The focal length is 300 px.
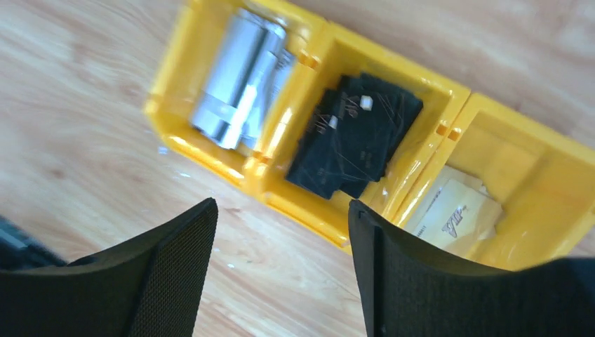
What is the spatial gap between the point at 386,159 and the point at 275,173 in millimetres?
111

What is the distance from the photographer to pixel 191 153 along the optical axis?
12.46 inches

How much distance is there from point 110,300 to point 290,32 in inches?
11.66

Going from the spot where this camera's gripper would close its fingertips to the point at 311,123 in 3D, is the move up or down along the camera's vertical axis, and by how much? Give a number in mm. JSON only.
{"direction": "up", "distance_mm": 63}

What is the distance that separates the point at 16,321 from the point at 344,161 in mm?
276

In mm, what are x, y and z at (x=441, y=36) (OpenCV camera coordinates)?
(140, -124, 285)

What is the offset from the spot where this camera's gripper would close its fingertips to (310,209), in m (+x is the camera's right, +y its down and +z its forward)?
(0.022, 0.023, 0.150)

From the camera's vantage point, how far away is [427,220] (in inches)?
11.94

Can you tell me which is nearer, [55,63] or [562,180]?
[562,180]

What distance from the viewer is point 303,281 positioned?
13.95 inches

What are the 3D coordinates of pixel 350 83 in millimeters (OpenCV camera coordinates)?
(55, -81, 296)

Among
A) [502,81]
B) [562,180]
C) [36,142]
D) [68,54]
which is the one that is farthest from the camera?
[36,142]

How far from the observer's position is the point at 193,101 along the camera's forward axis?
1.073ft

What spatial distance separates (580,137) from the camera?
27.2cm

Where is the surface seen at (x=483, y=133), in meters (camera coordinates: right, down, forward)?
(0.180, -0.032, 0.286)

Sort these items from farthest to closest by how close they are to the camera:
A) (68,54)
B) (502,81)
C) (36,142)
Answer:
(36,142), (68,54), (502,81)

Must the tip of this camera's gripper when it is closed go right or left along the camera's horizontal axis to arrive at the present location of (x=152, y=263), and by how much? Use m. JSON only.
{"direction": "left", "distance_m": 0.033}

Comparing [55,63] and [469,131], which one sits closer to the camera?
[469,131]

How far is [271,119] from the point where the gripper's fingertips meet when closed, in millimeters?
120

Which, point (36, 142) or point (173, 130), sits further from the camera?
point (36, 142)

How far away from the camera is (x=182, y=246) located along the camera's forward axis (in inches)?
4.06

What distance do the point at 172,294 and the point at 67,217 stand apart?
17.06 inches

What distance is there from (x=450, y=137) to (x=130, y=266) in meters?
0.223

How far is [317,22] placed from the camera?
0.234 m

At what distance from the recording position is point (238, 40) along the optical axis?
0.312 m

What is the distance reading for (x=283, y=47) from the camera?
0.311m

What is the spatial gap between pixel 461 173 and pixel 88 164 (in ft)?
1.480
